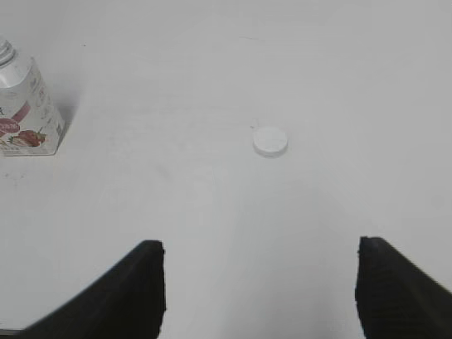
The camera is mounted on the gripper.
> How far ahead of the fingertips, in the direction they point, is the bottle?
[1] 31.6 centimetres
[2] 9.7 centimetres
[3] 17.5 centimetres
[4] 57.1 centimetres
1
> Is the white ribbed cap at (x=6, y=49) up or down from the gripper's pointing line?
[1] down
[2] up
2
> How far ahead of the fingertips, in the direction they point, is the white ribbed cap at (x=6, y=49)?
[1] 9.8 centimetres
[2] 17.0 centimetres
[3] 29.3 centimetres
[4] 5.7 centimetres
3
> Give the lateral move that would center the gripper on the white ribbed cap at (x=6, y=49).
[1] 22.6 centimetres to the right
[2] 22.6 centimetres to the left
2
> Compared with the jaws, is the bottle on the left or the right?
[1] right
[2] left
2
